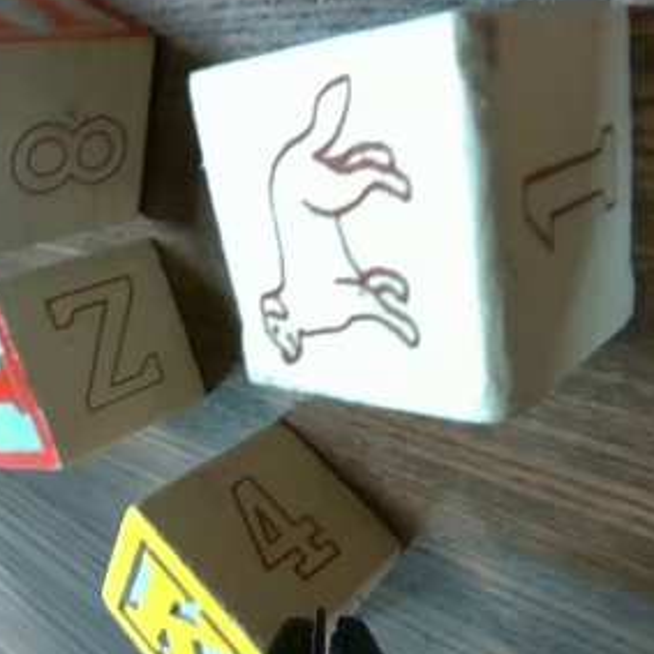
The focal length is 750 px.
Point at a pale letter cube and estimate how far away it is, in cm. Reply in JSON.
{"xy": [417, 144], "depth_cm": 5.4}
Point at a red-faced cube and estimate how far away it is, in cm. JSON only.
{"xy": [58, 340], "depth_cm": 11.4}
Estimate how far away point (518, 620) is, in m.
0.10
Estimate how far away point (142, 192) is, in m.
0.12
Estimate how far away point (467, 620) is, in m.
0.11
